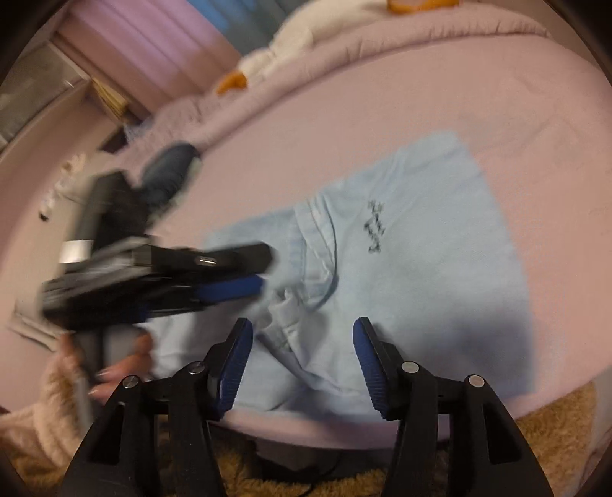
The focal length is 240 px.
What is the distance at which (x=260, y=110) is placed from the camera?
496mm

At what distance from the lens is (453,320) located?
0.12 m

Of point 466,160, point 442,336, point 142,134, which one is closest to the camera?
point 442,336

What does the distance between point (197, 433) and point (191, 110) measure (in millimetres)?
1310

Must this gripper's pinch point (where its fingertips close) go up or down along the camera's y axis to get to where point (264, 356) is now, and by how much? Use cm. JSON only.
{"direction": "down", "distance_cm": 4.1}

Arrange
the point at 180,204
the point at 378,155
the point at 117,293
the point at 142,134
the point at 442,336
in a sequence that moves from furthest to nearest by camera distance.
the point at 142,134 > the point at 180,204 > the point at 378,155 > the point at 442,336 > the point at 117,293

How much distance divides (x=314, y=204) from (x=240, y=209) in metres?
0.14

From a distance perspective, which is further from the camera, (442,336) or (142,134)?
(142,134)

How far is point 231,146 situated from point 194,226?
0.850 ft

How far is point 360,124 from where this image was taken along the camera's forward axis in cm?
27.2

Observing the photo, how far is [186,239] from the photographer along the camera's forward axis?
1.308 ft

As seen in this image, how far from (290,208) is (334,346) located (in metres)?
0.15

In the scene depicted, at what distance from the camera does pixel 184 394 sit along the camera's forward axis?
0.06 meters

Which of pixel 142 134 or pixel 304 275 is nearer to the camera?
pixel 304 275

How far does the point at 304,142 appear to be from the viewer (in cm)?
32.5

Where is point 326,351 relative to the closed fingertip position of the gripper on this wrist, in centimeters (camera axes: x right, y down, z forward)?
(1.3, 2.6, 2.8)

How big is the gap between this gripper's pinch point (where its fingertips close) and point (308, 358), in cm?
4.4

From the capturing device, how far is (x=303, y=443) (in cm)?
13.1

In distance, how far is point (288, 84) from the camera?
44.1cm

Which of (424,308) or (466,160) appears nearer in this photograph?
(424,308)

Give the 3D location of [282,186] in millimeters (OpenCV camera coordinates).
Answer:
(-30, -98, 294)

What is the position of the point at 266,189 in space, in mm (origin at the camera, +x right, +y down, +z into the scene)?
(-54, -101, 314)

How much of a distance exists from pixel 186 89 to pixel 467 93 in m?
1.52

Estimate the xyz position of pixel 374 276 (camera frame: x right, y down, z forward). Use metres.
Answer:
(0.049, 0.010, 0.166)

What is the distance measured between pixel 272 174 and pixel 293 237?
15.3 cm

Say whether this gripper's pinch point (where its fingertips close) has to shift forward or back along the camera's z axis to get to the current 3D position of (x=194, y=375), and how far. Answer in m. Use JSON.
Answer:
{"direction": "back", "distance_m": 0.059}

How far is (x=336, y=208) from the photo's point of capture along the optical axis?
0.708 feet
